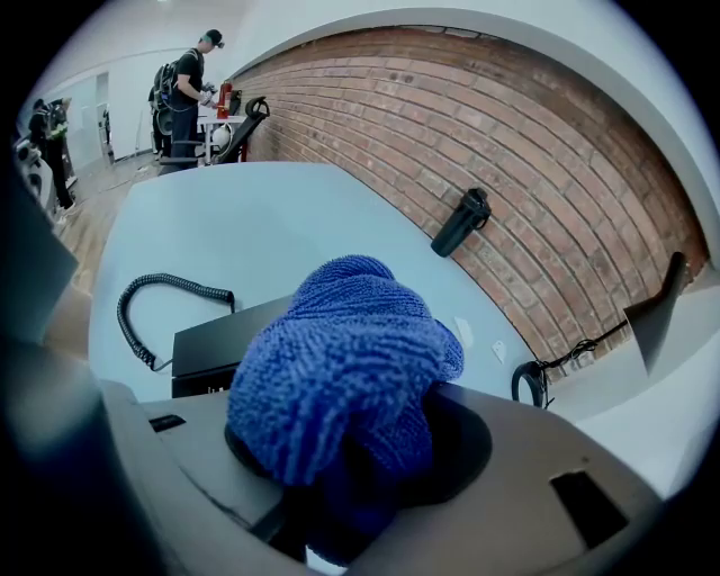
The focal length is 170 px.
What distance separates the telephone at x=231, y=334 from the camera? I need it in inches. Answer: 4.8 inches
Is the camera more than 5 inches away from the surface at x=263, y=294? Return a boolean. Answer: true
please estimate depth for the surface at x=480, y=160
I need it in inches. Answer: 13.4 inches
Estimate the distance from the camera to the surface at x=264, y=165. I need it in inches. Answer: 18.7 inches
